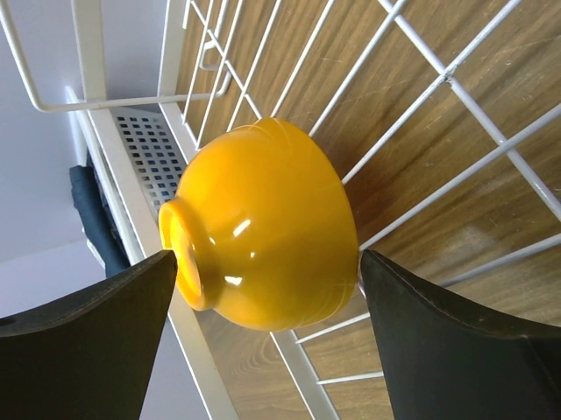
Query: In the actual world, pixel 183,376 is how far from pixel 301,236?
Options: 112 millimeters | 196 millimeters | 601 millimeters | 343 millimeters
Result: 601 millimeters
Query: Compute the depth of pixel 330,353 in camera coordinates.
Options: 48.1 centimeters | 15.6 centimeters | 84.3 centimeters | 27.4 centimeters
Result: 27.4 centimeters
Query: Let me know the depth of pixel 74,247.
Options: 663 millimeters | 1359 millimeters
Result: 663 millimeters
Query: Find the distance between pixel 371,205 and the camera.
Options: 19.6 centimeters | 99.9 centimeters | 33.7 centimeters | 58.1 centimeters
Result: 19.6 centimeters
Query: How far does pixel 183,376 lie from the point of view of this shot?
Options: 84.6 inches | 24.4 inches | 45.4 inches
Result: 24.4 inches
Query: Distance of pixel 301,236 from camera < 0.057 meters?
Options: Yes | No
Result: No
